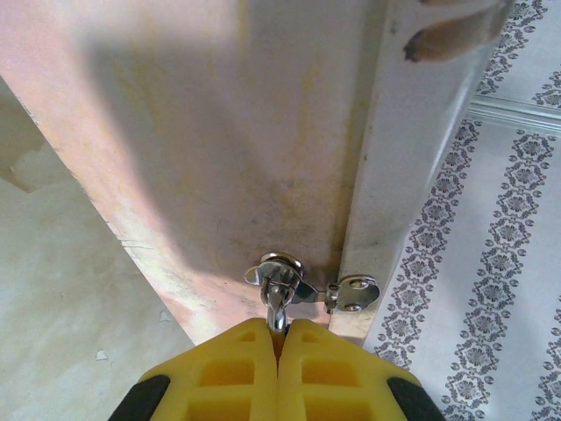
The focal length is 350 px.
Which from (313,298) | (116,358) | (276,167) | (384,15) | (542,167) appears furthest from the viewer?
(542,167)

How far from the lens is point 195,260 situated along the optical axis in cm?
10.4

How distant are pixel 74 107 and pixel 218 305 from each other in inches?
3.29

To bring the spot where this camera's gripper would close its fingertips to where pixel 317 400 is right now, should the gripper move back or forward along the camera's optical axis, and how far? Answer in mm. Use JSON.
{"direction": "back", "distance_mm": 35}

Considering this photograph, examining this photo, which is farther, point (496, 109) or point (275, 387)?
point (496, 109)

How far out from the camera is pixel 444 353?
630 mm

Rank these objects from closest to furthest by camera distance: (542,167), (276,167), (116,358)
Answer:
(276,167)
(116,358)
(542,167)

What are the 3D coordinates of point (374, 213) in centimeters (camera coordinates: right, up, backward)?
(2.0, 0.0, -6.8)

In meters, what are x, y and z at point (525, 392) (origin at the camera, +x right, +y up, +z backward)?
(0.432, -0.308, -0.588)

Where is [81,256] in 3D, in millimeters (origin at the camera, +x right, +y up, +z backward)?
(-85, -19, -151)

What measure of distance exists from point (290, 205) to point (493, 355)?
0.712 meters

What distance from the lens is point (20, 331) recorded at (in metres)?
0.134

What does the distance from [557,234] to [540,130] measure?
20.9cm

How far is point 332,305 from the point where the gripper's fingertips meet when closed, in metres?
0.018

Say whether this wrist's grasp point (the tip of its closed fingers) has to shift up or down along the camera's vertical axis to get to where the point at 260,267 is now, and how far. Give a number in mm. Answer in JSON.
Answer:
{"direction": "up", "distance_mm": 20}

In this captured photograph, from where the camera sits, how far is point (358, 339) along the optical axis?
0.387 feet

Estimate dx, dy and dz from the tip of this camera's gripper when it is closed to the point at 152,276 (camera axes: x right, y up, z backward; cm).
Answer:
(-4.5, 1.2, -3.0)

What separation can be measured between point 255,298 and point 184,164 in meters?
0.059

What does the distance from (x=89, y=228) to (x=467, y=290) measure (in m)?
0.681

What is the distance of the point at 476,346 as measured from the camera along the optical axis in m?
0.621

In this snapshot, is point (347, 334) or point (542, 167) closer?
point (347, 334)

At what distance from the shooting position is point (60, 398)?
0.539 feet

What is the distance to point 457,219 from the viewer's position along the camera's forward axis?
68.1 centimetres

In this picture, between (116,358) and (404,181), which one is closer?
(404,181)

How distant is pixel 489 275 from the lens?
64.4 cm

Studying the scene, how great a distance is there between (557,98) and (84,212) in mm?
805

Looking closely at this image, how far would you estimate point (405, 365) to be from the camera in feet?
2.098
